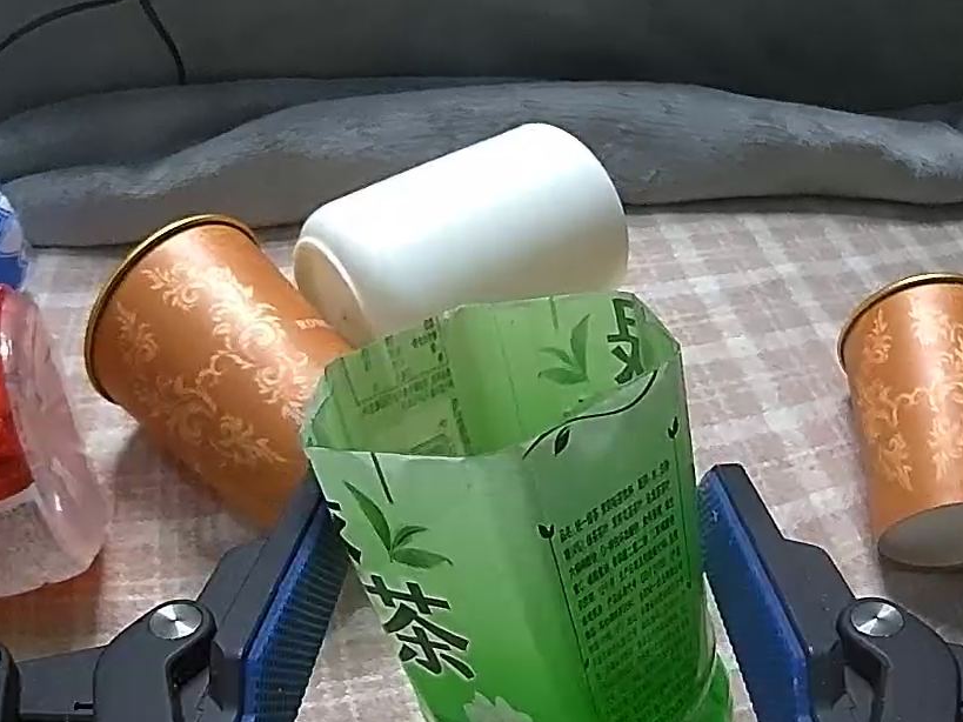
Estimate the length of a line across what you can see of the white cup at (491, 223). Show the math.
Physical size ~ 10.8 cm
Opposite edges: (293, 269), (617, 195)
Size in the image = sqrt((617 - 293)**2 + (269 - 195)**2) = 332 px
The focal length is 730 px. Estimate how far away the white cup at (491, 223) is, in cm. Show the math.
Distance from the camera = focal length * physical size / size in the image = 730 * 10.8 / 332 = 23.7 cm
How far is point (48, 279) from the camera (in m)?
0.259
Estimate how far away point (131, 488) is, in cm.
20.2
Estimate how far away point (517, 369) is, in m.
0.141
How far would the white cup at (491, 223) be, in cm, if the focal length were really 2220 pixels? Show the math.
Distance from the camera = focal length * physical size / size in the image = 2220 * 10.8 / 332 = 72.2 cm
